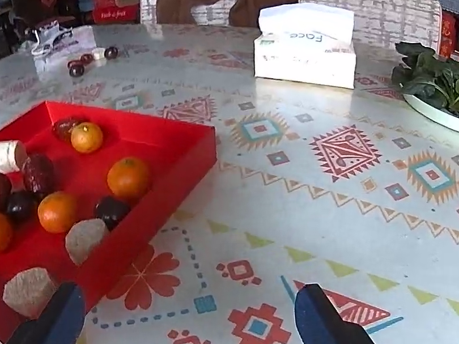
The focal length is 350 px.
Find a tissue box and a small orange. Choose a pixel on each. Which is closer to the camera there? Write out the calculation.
Tissue box: pixel (311, 58), depth ≈ 41.2 cm
Small orange: pixel (56, 213), depth ≈ 24.4 cm
Compare the depths: 24.4 < 41.2
Closer to the camera: small orange
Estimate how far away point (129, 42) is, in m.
0.706
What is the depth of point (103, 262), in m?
0.206
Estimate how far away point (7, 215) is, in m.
0.265
